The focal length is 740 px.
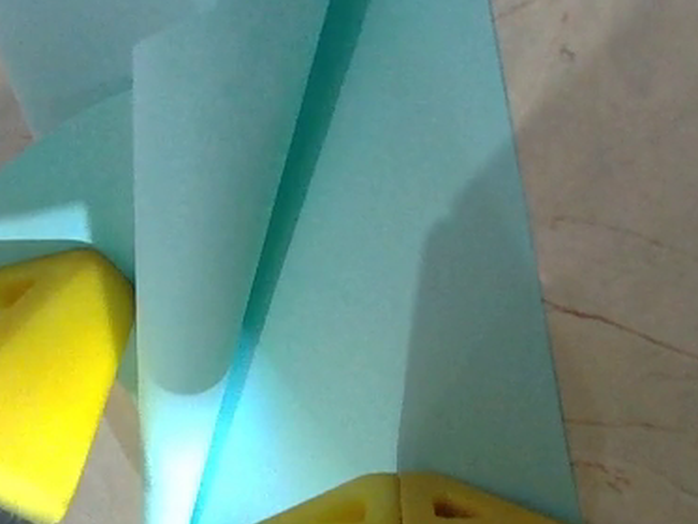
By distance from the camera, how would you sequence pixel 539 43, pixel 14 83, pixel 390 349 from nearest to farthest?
pixel 539 43
pixel 390 349
pixel 14 83

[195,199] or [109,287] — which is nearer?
[195,199]

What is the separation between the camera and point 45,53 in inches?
4.71

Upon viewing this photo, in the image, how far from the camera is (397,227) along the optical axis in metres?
0.077

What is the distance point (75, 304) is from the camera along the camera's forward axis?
11.1cm

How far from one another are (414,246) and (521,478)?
0.089ft

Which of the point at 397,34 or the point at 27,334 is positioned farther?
the point at 27,334

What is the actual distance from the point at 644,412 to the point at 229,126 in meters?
0.055

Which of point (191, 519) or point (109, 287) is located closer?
point (109, 287)

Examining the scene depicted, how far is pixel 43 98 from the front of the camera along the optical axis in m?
0.126

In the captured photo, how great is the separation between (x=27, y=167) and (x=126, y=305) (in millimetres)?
27

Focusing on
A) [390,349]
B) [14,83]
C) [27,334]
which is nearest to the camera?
[390,349]

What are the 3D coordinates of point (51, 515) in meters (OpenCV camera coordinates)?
(-0.044, 0.037, 0.112)

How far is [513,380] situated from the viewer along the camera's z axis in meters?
0.073

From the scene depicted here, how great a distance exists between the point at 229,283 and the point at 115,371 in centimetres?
3.3

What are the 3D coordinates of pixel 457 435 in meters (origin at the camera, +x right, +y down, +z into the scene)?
(0.012, 0.019, 0.082)

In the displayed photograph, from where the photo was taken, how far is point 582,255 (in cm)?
6.3

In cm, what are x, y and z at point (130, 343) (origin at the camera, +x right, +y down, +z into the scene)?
(-3.7, 1.4, 12.7)

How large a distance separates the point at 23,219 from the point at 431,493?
71mm

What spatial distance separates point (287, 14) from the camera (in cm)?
7.4

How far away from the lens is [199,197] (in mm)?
96

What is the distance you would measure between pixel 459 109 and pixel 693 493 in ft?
0.131

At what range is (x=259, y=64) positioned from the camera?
0.080 m
